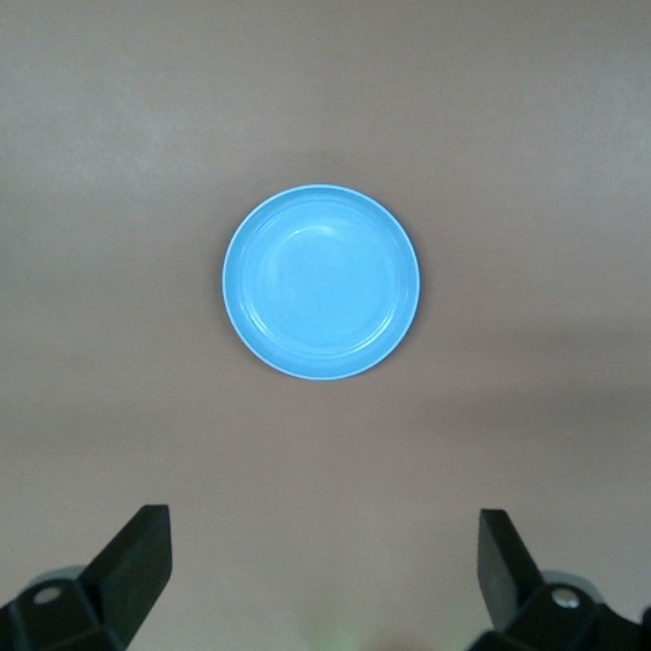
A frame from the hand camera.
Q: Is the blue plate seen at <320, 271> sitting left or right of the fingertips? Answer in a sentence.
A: The blue plate seen at <320, 271> is positioned to the gripper's left.
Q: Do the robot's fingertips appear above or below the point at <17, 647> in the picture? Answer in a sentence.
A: In the picture, the robot's fingertips are above the point at <17, 647>.
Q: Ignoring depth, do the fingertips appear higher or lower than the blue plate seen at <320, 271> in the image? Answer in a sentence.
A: The fingertips are lower in the image.
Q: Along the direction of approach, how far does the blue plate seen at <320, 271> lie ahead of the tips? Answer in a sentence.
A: Looking down the gripper's axis, the fingertips are behind the blue plate seen at <320, 271> by 39.3 cm.
